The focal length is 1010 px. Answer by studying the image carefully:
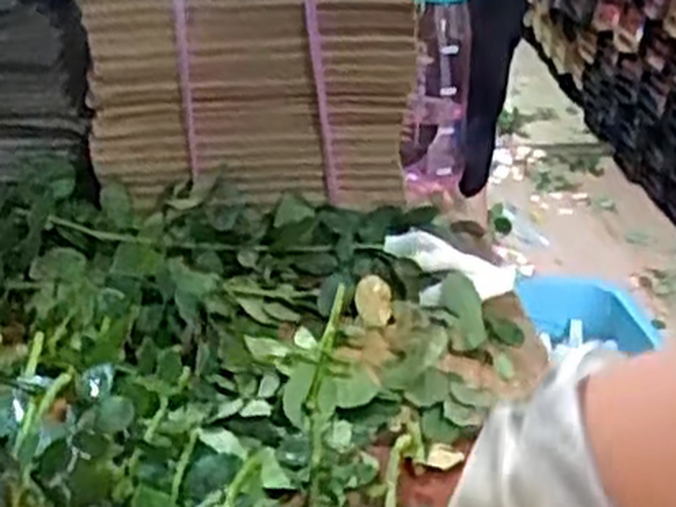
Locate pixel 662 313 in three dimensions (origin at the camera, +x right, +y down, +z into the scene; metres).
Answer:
(0.743, 0.136, 2.411)

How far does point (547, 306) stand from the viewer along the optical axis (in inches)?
70.78

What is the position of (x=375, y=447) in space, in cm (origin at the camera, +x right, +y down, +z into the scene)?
(2.7, 14.3, 76.1)

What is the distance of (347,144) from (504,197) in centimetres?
201.5

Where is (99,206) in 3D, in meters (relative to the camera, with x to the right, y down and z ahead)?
(-0.225, -0.044, 0.938)

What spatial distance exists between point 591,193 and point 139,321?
2263 millimetres

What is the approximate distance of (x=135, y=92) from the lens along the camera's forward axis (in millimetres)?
869

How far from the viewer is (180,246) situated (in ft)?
2.98

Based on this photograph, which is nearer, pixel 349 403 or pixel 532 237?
pixel 349 403

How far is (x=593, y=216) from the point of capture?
9.182 ft

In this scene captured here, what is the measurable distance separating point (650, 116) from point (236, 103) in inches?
82.73

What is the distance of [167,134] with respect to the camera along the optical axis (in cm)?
89.6

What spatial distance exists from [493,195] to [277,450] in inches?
87.33

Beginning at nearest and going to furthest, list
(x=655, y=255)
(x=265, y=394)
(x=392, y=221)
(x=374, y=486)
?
(x=374, y=486)
(x=265, y=394)
(x=392, y=221)
(x=655, y=255)

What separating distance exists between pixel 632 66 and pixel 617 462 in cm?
262.2

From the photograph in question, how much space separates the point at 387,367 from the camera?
82.5 centimetres

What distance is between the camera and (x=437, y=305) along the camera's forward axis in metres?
0.92

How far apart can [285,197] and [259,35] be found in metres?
0.16

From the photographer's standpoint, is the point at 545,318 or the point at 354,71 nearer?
the point at 354,71

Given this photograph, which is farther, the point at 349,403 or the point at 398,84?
the point at 398,84

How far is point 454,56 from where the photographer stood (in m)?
1.06

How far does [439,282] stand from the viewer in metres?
0.93

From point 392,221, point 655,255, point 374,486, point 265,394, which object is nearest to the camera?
point 374,486
